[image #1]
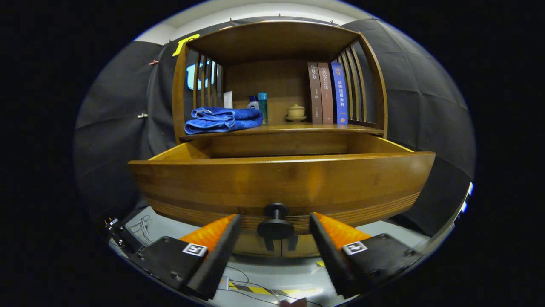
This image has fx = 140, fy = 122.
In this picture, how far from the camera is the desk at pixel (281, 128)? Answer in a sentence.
From the viewpoint of this photo, the desk at pixel (281, 128) is 12.8 inches away.
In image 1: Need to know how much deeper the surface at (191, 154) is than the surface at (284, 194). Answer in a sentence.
Depth-wise, the surface at (191, 154) exceeds the surface at (284, 194) by 6.8 inches.
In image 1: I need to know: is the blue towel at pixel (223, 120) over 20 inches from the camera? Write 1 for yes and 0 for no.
0
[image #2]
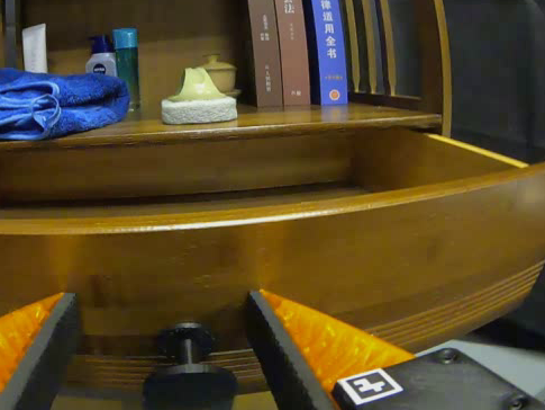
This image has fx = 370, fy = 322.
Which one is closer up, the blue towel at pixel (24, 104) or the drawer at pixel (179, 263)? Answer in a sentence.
Of the blue towel at pixel (24, 104) and the drawer at pixel (179, 263), the lower depth value goes to the drawer.
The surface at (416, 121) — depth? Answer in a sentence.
The depth of the surface at (416, 121) is 13.2 inches.
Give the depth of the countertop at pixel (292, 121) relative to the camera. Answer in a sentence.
Relative to the camera, the countertop at pixel (292, 121) sits at a depth of 12.6 inches.
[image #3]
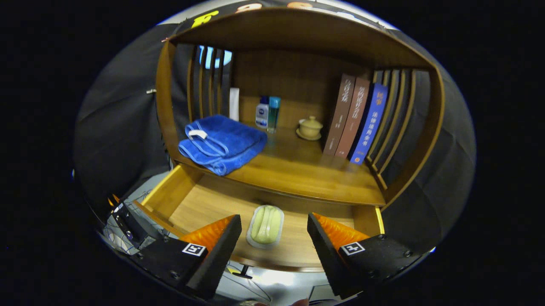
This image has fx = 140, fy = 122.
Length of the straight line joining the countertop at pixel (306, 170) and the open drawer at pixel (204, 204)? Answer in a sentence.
The vector from the countertop at pixel (306, 170) to the open drawer at pixel (204, 204) has a length of 11.6 inches.
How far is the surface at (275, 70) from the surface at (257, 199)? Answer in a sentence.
A string stretched from the surface at (275, 70) to the surface at (257, 199) would measure 20.1 inches.
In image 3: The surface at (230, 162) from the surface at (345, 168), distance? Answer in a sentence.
The real-world distance between the surface at (230, 162) and the surface at (345, 168) is approximately 11.5 inches.
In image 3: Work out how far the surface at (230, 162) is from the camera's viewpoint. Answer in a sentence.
Relative to the camera, the surface at (230, 162) sits at a depth of 11.4 inches.
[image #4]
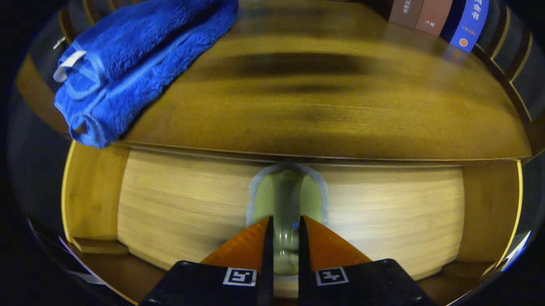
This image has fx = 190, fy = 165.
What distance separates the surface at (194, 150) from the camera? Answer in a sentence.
Seen from the camera, the surface at (194, 150) lies at a depth of 4.1 inches.
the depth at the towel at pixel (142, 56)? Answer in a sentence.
The z-distance from the camera to the towel at pixel (142, 56) is 3.9 inches.
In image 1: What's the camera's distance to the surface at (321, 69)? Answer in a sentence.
From where the picture was taken, the surface at (321, 69) is about 14.5 inches away.
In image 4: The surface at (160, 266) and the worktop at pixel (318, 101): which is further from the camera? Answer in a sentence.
Given the surface at (160, 266) and the worktop at pixel (318, 101), the farther one from the lens is the surface at (160, 266).
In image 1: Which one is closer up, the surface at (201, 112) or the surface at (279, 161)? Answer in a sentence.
When the surface at (201, 112) and the surface at (279, 161) are compared by distance to the camera, the closer is the surface at (279, 161).
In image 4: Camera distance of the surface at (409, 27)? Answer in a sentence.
The range from the camera to the surface at (409, 27) is 5.2 inches.
